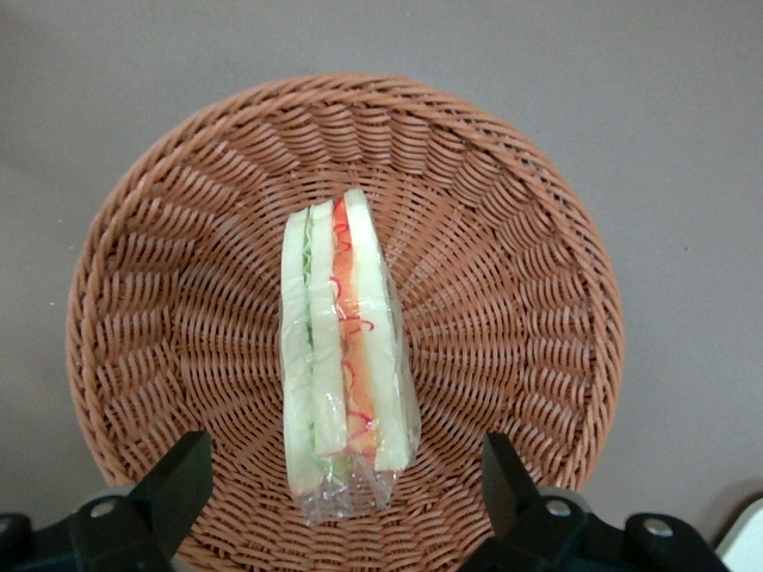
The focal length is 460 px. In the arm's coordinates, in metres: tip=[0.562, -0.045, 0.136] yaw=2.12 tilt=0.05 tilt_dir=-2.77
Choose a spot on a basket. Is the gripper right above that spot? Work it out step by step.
Basket: pixel (216, 216)
Spot straight below the gripper: (352, 429)
Gap right in the image ≈ -0.084 m
Gap up in the image ≈ 0.085 m
Image right, in the arm's axes = (cos(yaw), sin(yaw)) = (cos(2.12), sin(2.12)) = (-0.522, 0.853)
Image up, in the arm's axes = (-sin(yaw), cos(yaw)) = (-0.853, -0.522)
Move = gap right × image right + gap up × image up = -0.084 × (-0.522, 0.853) + 0.085 × (-0.853, -0.522) = (-0.029, -0.116) m
Target = tip + move = (0.562, -0.045) + (-0.029, -0.116) = (0.533, -0.161) m
Length of the move = √((-0.029)² + (-0.116)²) = 0.120 m
Lined up (within 0.02 m)? 0.120 ≥ 0.02, so no
